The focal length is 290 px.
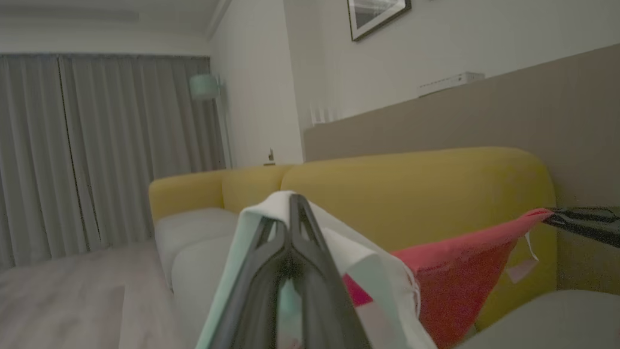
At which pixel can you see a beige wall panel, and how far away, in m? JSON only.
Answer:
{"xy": [502, 110], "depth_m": 0.931}

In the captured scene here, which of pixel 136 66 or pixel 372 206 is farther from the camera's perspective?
pixel 136 66

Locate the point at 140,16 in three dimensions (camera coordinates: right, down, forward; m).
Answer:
(-1.781, -1.669, 2.933)

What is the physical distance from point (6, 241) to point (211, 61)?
111.43 inches

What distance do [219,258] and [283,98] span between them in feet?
4.275

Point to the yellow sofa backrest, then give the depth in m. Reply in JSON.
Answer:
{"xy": [413, 193], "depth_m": 0.865}

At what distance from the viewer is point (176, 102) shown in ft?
10.953

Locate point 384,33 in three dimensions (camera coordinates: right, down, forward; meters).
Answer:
(0.400, -0.757, 1.617)

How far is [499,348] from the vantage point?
18.80 inches

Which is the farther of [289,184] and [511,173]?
[289,184]

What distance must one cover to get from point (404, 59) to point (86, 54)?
3.156m

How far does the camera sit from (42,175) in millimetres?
2628

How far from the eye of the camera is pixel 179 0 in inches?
108.90

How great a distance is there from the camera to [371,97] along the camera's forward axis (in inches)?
69.15

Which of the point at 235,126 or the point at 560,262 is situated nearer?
the point at 560,262

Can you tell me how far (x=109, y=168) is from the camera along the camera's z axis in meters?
2.957

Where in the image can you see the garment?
(442, 272)

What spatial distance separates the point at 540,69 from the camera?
0.836 metres

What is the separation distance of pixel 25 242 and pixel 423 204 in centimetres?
357.3

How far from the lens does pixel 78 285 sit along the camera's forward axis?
1.898 m
